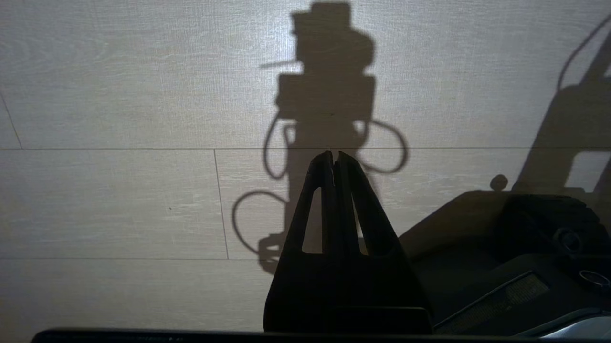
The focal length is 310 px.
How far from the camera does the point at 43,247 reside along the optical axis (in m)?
0.520

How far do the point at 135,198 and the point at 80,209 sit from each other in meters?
0.096

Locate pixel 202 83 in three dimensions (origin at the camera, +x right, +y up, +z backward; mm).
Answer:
(-137, 122, -411)

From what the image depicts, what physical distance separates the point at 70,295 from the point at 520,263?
27.76 inches

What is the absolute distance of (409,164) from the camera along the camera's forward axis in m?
0.455

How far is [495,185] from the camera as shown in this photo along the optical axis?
1.532ft

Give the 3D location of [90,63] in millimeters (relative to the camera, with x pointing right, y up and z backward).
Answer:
(-282, 147, -402)

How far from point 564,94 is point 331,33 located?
1.069 ft

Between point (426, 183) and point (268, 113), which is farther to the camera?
point (426, 183)

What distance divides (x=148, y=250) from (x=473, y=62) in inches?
22.27

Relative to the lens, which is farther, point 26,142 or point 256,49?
point 26,142

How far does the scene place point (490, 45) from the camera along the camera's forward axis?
1.282 ft

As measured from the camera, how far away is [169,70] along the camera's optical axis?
0.405 meters

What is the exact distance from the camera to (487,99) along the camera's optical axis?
1.371 ft

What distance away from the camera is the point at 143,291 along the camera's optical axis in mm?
553

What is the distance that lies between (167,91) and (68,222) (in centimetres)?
28.8

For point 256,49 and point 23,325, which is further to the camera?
point 23,325

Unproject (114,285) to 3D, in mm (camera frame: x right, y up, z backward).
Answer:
(-341, -196, -548)

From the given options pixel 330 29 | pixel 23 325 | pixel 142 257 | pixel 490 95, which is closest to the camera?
pixel 330 29

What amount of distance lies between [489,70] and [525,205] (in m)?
0.193

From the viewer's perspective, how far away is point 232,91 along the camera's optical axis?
16.33 inches

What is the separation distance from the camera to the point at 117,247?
51.6 cm

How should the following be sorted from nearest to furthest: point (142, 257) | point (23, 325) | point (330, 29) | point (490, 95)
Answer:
point (330, 29) < point (490, 95) < point (142, 257) < point (23, 325)
